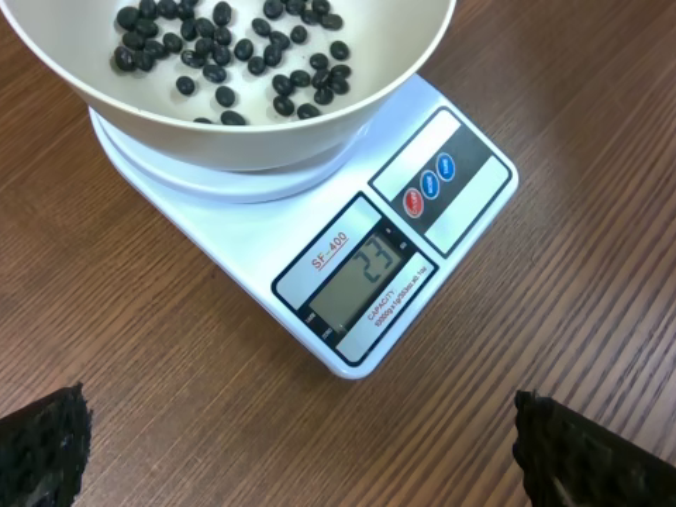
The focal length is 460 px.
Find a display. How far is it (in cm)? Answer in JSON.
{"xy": [359, 279], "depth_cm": 22.1}
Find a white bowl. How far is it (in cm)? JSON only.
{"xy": [393, 28], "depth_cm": 20.9}
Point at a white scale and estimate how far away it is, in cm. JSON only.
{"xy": [341, 234], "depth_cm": 22.3}
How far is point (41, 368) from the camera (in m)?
0.210
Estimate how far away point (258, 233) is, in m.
0.216
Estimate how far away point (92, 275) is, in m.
0.224
